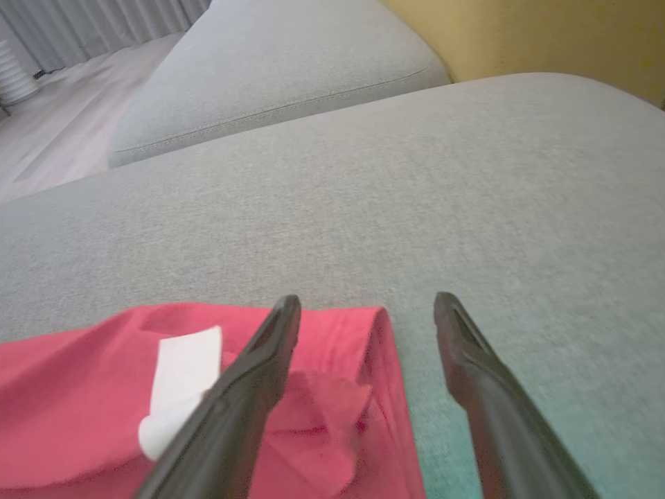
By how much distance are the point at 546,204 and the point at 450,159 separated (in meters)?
0.074

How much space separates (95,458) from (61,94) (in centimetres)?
318.9

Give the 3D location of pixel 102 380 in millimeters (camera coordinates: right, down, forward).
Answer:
(-103, 59, 155)

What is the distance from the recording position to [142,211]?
0.272m

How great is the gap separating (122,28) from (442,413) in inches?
161.22

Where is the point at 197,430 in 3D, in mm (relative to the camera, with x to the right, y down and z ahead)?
(-26, 34, 64)

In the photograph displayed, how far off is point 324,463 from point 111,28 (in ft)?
13.534

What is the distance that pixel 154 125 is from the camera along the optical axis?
0.533m

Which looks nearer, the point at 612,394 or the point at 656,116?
the point at 612,394

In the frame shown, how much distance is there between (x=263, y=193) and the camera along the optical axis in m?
0.255

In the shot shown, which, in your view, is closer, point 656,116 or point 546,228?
point 546,228

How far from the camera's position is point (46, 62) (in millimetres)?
3290

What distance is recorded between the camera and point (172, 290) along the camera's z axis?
0.657 feet

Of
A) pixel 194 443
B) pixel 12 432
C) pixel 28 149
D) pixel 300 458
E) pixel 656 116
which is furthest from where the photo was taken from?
pixel 28 149

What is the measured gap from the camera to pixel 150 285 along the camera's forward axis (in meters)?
0.208

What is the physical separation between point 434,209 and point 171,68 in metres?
0.680

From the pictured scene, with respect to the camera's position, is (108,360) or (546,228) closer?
(108,360)

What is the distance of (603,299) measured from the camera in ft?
0.472

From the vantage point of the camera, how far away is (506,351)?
0.137m

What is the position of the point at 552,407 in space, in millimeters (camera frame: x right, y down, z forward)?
(85, 61, 119)

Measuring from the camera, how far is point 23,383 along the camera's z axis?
0.159 m

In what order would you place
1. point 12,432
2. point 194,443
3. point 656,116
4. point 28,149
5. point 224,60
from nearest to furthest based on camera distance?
1. point 194,443
2. point 12,432
3. point 656,116
4. point 224,60
5. point 28,149

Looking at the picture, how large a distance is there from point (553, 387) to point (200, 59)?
73.7cm
